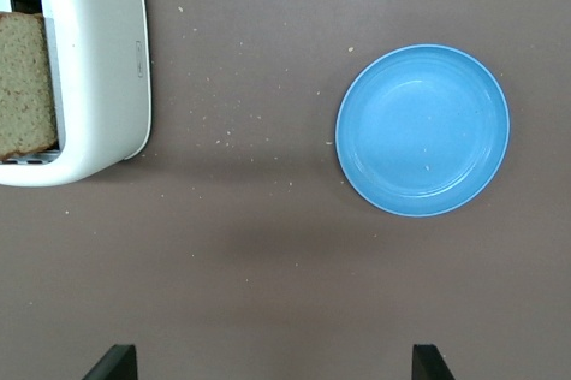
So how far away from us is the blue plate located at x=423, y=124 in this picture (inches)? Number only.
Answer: 21.5
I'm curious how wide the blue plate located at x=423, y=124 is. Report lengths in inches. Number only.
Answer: 7.7
